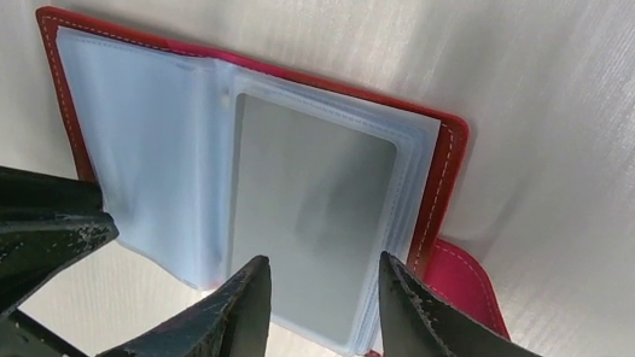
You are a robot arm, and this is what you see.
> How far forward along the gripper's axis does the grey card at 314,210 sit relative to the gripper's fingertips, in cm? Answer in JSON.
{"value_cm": 1.9}
